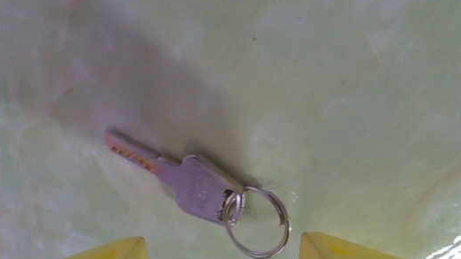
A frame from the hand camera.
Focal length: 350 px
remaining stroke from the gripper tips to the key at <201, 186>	0.021 m
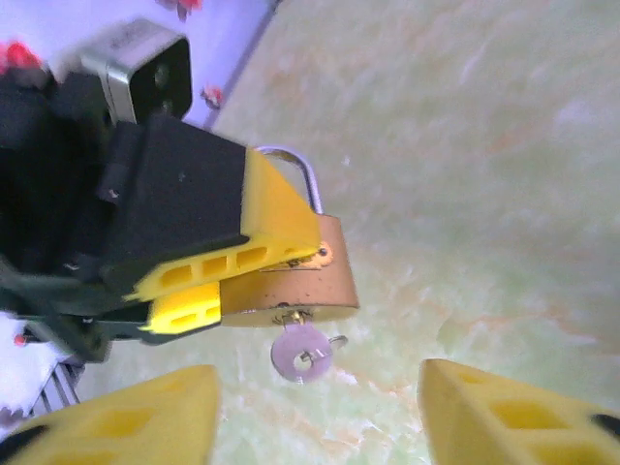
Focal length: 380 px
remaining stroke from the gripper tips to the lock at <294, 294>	0.036 m
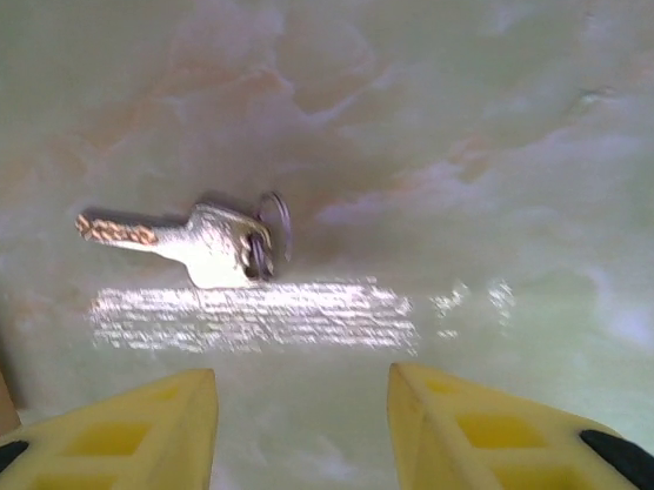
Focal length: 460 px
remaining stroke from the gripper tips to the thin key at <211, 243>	0.034 m
